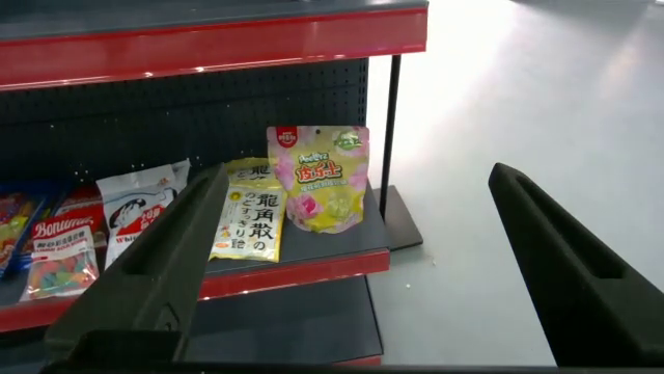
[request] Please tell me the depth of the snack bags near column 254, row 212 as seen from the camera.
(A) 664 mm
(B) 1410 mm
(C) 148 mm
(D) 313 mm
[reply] (A)
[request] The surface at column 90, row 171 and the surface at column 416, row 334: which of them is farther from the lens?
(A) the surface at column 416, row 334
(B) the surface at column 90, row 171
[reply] (A)
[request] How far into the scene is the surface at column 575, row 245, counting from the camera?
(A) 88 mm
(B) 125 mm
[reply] (A)
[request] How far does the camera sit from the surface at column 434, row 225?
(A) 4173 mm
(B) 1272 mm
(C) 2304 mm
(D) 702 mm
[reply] (B)
